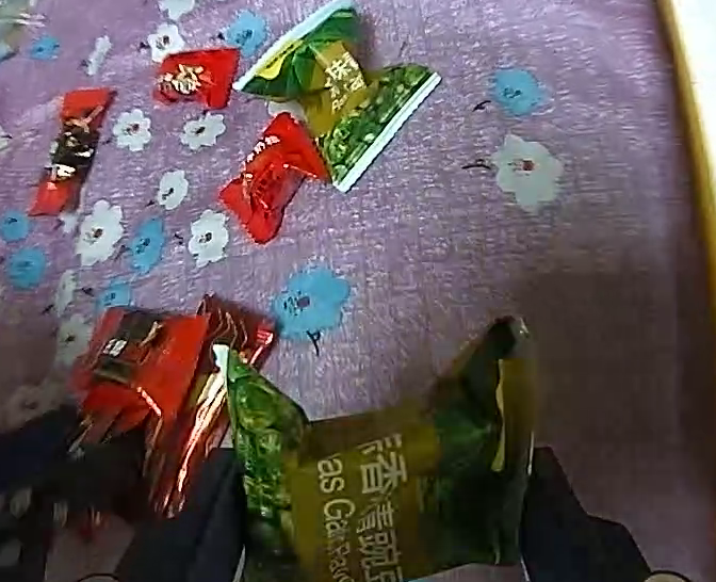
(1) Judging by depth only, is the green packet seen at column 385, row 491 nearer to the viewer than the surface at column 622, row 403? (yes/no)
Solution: Yes.
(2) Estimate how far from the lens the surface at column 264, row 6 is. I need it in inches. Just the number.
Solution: 10.4
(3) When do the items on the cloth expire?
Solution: Can't tell from the photo.
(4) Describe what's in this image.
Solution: Several red and green wrapped snacks are scattered on a purple floral cloth, with a dark gripper at the bottom holding one of them.
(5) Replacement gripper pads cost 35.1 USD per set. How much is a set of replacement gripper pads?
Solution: 35.1 USD
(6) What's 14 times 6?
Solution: 84
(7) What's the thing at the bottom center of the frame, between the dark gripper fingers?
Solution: It's a green snack packet with Chinese text on it.
